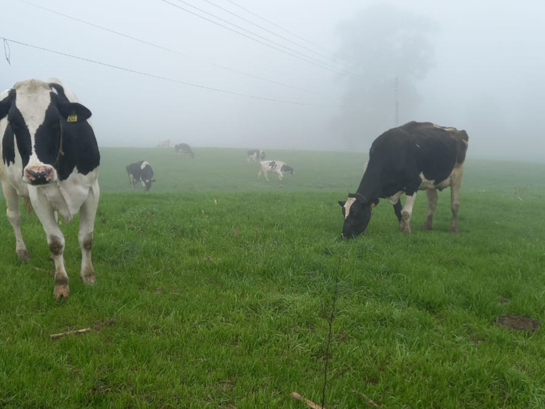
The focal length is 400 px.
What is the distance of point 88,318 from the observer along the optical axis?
4144mm

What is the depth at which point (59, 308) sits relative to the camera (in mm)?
4295

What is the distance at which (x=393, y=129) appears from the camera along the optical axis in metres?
10.4

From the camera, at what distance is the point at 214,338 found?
397 centimetres

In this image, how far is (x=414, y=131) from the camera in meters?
10.5

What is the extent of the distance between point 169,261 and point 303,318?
258cm

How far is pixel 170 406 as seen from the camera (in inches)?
116

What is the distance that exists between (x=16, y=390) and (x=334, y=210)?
1014 centimetres

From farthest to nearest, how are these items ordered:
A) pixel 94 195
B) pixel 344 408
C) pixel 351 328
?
pixel 94 195
pixel 351 328
pixel 344 408

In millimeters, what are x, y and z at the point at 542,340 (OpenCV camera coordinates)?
(2814, 1431, 4358)

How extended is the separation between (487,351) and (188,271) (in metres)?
3.78

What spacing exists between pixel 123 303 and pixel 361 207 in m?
5.74

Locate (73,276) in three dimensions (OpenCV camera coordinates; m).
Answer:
(-2.81, 1.01, 5.37)

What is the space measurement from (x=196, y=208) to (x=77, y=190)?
19.5ft

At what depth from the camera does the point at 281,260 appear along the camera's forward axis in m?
6.33

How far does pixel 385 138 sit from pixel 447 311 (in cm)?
585

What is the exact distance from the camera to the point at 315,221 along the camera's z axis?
10.1m

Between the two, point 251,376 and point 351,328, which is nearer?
point 251,376

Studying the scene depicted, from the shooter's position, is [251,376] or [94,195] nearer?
[251,376]

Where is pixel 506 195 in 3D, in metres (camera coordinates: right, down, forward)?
(12.60, -0.49, 22.47)

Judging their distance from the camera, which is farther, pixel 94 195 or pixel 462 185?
pixel 462 185

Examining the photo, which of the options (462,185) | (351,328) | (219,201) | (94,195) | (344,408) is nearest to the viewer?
(344,408)

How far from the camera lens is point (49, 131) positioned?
4.43 meters
